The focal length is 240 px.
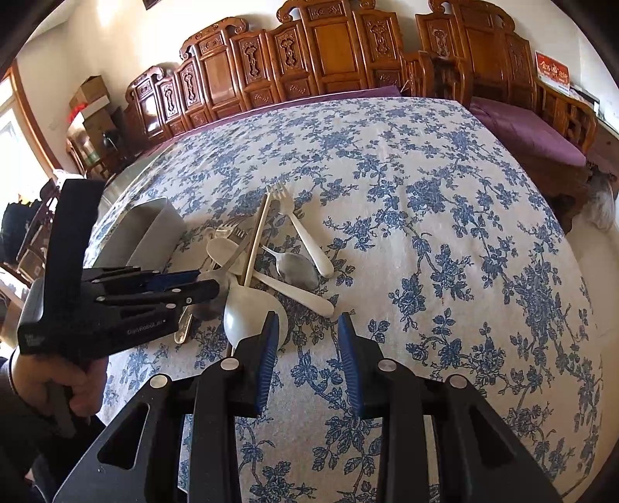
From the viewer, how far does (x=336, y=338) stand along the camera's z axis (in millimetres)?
177

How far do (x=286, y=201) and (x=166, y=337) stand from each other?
0.711ft

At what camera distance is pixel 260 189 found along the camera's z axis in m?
0.33

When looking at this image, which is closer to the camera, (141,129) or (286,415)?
(286,415)

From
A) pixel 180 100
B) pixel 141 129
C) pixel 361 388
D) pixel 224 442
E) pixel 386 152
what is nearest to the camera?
pixel 224 442

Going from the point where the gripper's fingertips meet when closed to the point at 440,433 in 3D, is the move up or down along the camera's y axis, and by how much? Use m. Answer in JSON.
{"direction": "down", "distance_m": 0.019}

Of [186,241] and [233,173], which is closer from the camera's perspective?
[186,241]

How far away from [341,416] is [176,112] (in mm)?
1874

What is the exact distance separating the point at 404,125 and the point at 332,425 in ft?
1.56

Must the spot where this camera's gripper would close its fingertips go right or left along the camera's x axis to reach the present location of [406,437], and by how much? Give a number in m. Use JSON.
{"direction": "right", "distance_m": 0.025}

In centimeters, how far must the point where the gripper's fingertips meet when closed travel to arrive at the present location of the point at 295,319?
6.8

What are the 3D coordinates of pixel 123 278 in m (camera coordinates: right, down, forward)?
(-0.162, 0.015, 0.163)

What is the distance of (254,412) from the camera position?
0.07m

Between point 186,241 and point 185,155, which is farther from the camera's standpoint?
point 185,155

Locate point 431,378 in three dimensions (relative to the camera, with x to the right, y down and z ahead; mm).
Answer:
(88, 84, 139)

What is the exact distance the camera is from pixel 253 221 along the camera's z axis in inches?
11.38

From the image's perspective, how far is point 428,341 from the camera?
15.6 centimetres

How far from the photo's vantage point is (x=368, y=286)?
0.20 metres

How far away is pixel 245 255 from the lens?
0.789ft

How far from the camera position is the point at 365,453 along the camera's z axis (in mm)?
118

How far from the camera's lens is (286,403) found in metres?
0.15

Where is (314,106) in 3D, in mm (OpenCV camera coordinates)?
(17, -422, 553)

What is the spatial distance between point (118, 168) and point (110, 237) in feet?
5.73

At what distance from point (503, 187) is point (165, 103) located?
6.355ft

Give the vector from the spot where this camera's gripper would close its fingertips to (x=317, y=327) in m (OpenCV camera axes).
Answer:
(0.007, 0.016, 0.057)

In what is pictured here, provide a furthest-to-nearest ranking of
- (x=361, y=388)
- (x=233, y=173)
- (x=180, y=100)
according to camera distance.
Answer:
(x=180, y=100) → (x=233, y=173) → (x=361, y=388)

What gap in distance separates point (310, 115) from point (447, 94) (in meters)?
0.59
